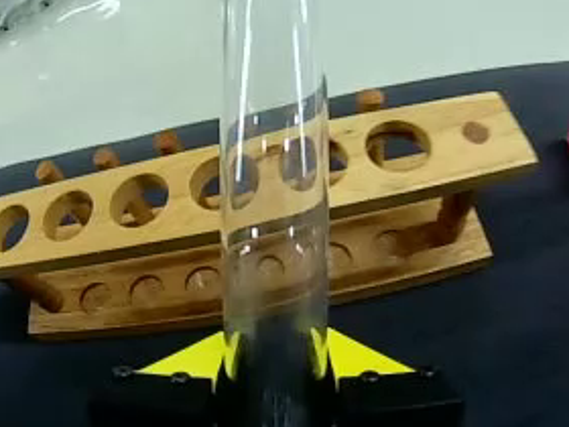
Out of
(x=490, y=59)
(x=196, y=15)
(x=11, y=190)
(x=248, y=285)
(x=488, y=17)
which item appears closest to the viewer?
(x=248, y=285)

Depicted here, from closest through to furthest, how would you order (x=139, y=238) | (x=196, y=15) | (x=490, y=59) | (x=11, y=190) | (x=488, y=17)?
(x=139, y=238) < (x=11, y=190) < (x=490, y=59) < (x=488, y=17) < (x=196, y=15)

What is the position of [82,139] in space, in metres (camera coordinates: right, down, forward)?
(-0.748, -0.263, 1.449)

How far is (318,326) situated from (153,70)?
67.49 inches

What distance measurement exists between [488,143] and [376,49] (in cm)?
152.8

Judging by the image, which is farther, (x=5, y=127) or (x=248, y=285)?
(x=5, y=127)

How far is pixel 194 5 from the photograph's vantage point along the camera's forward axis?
1863 mm

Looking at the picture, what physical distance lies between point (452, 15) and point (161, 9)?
1.377m

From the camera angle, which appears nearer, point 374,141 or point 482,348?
point 374,141

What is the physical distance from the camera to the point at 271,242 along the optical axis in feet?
0.310

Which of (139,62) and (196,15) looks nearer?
(139,62)

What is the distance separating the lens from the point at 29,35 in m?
2.034

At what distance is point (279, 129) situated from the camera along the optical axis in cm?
9.4

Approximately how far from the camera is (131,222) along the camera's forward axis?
0.172 m

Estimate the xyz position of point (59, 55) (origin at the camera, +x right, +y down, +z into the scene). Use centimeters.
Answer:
(-112.1, -76.1, 182.2)

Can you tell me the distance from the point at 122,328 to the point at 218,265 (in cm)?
5.8

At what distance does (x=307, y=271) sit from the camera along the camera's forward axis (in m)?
0.095

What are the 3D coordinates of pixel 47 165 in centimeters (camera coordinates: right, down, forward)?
(-10.8, -2.0, 17.4)

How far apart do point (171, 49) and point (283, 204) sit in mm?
1783

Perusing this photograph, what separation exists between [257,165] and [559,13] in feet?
7.029

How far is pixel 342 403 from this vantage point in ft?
0.245

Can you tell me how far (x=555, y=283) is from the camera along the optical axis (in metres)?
0.181

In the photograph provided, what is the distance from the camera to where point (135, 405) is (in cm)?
7.1
